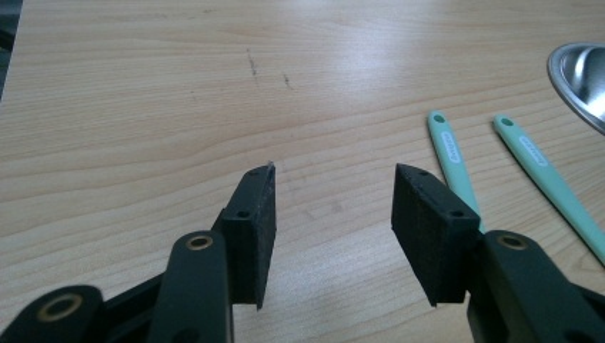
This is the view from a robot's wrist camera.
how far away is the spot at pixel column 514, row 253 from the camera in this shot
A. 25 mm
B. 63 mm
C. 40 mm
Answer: B
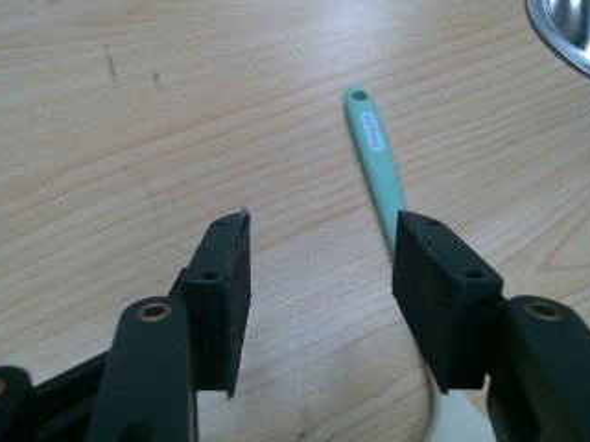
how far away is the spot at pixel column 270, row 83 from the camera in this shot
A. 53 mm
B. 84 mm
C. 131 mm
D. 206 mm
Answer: D
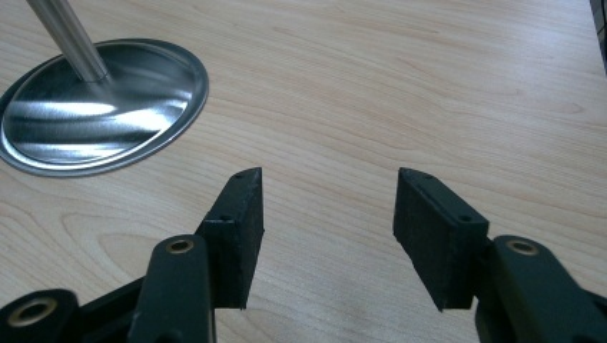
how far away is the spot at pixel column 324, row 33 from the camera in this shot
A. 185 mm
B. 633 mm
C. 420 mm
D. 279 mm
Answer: D
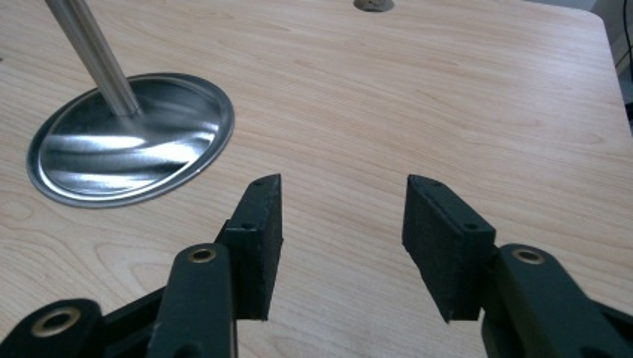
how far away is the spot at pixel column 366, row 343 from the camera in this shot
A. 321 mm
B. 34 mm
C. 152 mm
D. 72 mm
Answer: C
